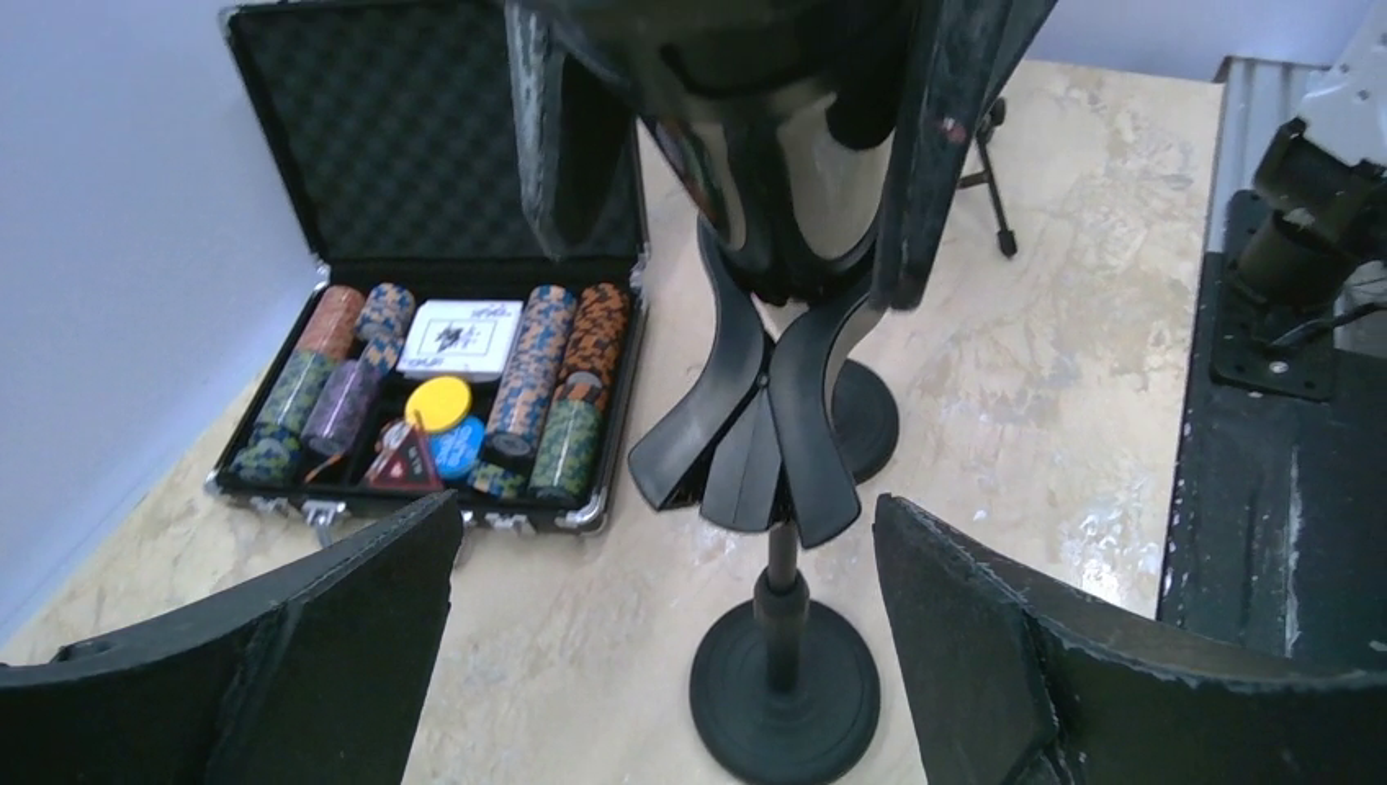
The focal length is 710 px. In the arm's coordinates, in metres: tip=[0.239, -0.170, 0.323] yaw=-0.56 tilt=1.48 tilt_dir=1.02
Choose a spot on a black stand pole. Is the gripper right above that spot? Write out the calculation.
Black stand pole: pixel (787, 682)
Spot straight below the gripper: (666, 513)
Gap right in the picture ~ 0.013 m
Gap up in the picture ~ 0.035 m, ignoring height (the point only appears below the landing spot because of the viewpoint)
Picture right, in the arm's axes = (cos(yaw), sin(yaw)) = (cos(-0.56), sin(-0.56)) = (0.847, -0.531)
Picture up, in the arm's axes = (-sin(yaw), cos(yaw)) = (0.531, 0.847)
Move = gap right * picture right + gap up * picture up = 0.013 * (0.847, -0.531) + 0.035 * (0.531, 0.847) = (0.030, 0.023) m
Goal = tip + move = (0.239, -0.170) + (0.030, 0.023) = (0.269, -0.147) m
Distance to move = sqrt(0.030**2 + 0.023**2) = 0.038 m
Lined up (within 0.02 m)? 0.038 >= 0.02, so no
